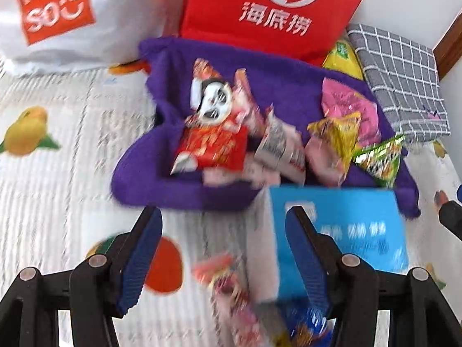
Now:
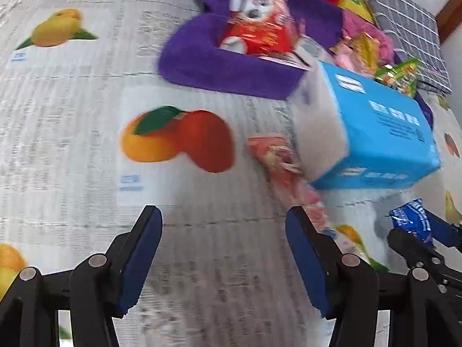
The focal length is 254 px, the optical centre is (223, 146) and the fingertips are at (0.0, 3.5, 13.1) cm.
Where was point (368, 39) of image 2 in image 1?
[342, 124]
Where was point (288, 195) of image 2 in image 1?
[229, 317]
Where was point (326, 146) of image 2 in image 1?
[266, 279]
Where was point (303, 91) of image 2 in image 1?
[254, 213]
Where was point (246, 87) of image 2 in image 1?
[198, 207]
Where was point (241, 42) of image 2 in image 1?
[193, 159]
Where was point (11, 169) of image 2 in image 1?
[3, 278]
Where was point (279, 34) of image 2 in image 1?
[237, 141]
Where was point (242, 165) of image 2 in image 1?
[189, 288]
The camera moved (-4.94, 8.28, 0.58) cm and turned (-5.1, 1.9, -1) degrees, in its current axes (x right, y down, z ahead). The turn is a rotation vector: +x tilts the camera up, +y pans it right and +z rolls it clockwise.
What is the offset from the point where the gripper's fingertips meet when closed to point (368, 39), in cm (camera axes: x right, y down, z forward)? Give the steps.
In image 1: (342, 124)
Lens distortion: too large to triangulate
Depth ≈ 23.4 cm
Right of the camera ≈ 16.5 cm
Down from the camera ≈ -12.1 cm
From the fingertips = (right, down, depth) − fingertips = (16.5, -12.1, 23.4) − (0.0, 3.5, 13.1) = (16.5, -15.6, 10.3) cm
If I closed now, would that point be between the fingertips? no
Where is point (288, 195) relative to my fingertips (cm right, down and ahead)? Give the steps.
In image 1: (229, 317)
Lens distortion: too large to triangulate
Depth ≈ 17.1 cm
Right of the camera ≈ 4.6 cm
Down from the camera ≈ 3.4 cm
From the fingertips = (right, down, depth) − fingertips = (4.6, 3.4, 17.1) − (0.0, 3.5, 13.1) = (4.6, -0.1, 4.0) cm
If I closed now, would that point be between the fingertips? no
